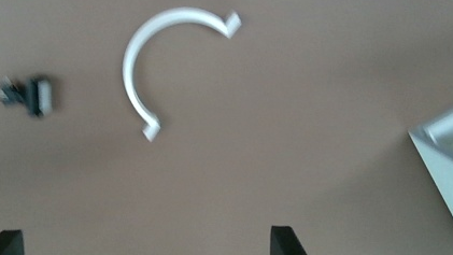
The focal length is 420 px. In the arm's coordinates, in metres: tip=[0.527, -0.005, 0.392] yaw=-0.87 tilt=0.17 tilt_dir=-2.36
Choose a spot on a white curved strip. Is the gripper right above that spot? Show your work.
White curved strip: at (180, 15)
Spot straight below the gripper: (162, 50)
Error right in the image: about 0.024 m
Error up in the image: about 0.047 m
Image right, in the arm's axes = (cos(yaw), sin(yaw)) = (cos(-0.87), sin(-0.87)) = (0.645, -0.764)
Image up, in the arm's axes = (-sin(yaw), cos(yaw)) = (0.764, 0.645)
Move = error right * image right + error up * image up = 0.024 * (0.645, -0.764) + 0.047 * (0.764, 0.645) = (0.051, 0.012) m
Target = tip + move = (0.527, -0.005) + (0.051, 0.012) = (0.578, 0.007) m
Length of the move = sqrt(0.051^2 + 0.012^2) = 0.052 m
Lined up (within 0.02 m)? 0.052 >= 0.02, so no
